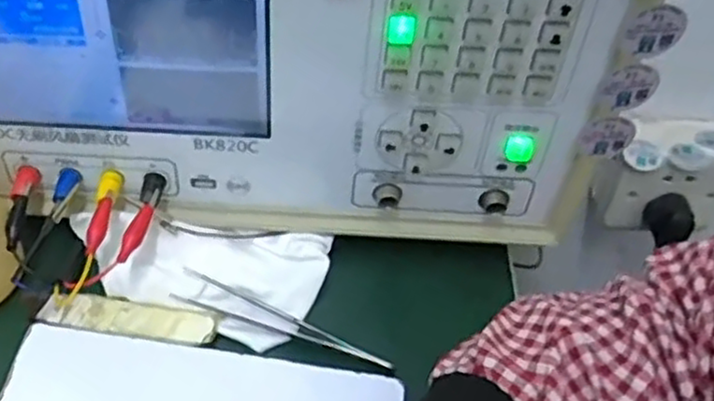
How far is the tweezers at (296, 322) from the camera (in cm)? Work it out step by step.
Edge pixels: (184, 268), (388, 370)
Actual size parallel to the image plane ≈ 12.2 cm
Apparent size = √((388 - 184)² + (370 - 268)²) = 228 px
Focal length ≈ 710 px
Distance = focal length × actual size / apparent size = 710 × 12.2 / 228 = 38.0 cm
